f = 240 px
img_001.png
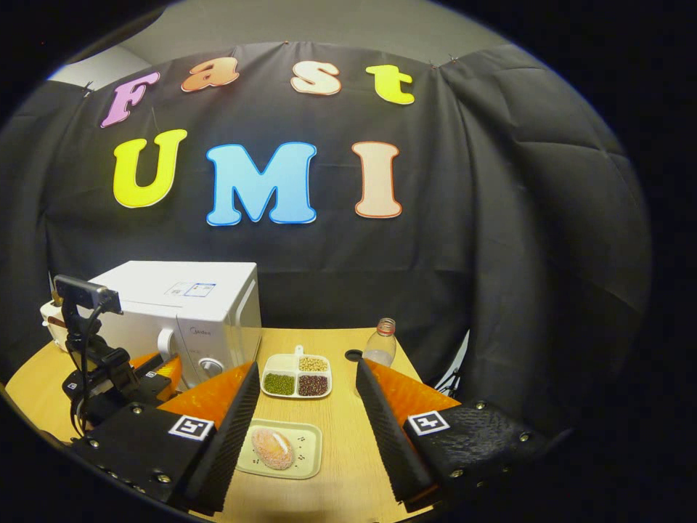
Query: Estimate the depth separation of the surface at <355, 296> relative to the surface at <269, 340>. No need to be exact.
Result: roughly 19 cm
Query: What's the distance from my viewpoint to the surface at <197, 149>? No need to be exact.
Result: roughly 53 cm
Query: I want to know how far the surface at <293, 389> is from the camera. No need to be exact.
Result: roughly 41 cm
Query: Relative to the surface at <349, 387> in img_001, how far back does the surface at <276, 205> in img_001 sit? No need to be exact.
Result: roughly 20 cm
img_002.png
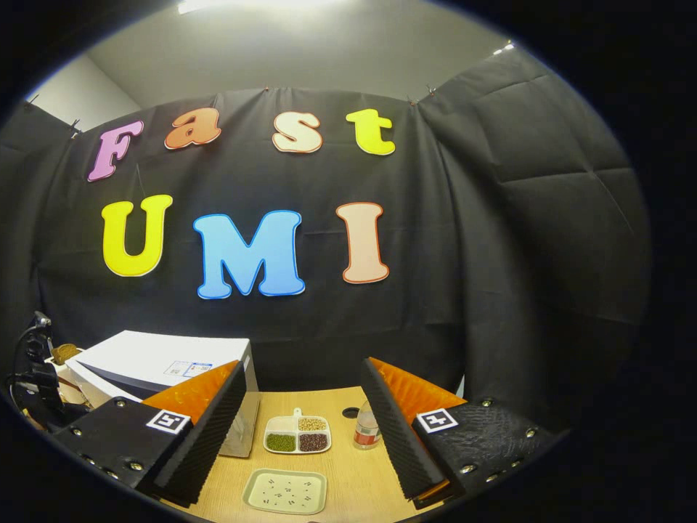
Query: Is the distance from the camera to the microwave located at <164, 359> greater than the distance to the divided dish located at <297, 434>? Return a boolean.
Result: false
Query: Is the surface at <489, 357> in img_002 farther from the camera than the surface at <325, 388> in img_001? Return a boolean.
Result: true
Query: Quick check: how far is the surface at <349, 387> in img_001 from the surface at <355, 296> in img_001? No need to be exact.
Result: roughly 36 cm
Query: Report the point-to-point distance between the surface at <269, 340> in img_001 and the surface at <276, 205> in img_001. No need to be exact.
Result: roughly 44 cm
